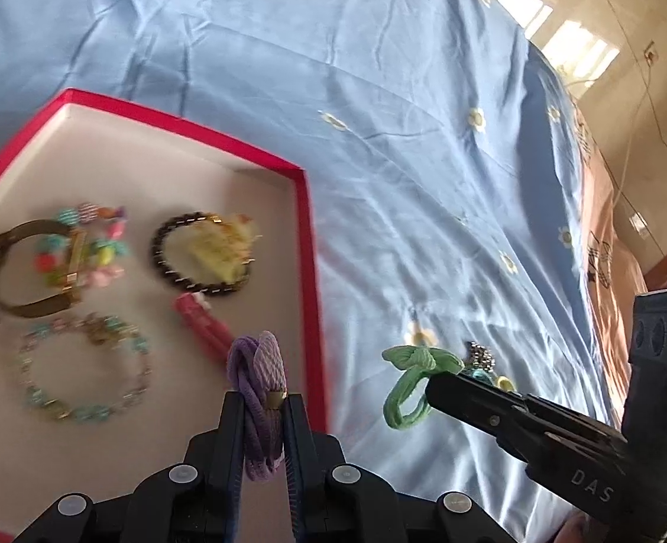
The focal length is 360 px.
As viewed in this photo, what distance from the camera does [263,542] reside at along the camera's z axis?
133 mm

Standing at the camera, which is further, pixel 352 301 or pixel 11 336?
pixel 352 301

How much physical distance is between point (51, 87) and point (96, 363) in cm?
30.5

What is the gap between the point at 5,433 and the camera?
93 mm

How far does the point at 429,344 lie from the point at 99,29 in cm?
48.7

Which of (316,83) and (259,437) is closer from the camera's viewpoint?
(259,437)

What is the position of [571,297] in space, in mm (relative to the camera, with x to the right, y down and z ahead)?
(516, 38, 659)

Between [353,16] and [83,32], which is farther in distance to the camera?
[353,16]

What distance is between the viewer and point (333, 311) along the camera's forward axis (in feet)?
0.821

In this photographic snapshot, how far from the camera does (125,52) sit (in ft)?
1.047

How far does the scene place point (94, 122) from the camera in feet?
0.726

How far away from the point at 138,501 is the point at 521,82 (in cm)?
92.4

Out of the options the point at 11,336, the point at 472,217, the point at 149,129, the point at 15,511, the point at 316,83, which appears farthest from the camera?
the point at 472,217

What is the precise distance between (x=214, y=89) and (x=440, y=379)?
35.3cm

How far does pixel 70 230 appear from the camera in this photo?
14.8 centimetres

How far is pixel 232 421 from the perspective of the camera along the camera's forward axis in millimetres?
94

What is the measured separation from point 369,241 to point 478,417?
20.4 centimetres

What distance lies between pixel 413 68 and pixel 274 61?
0.245 meters

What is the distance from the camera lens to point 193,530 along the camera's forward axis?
2.18 inches

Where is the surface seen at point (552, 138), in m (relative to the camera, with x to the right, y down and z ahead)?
(0.516, -0.311, 0.691)

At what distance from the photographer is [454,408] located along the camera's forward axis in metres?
0.159

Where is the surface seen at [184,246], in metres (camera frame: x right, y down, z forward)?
(-0.091, -0.017, 0.210)

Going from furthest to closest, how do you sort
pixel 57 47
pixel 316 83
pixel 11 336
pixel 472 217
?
pixel 472 217, pixel 316 83, pixel 57 47, pixel 11 336
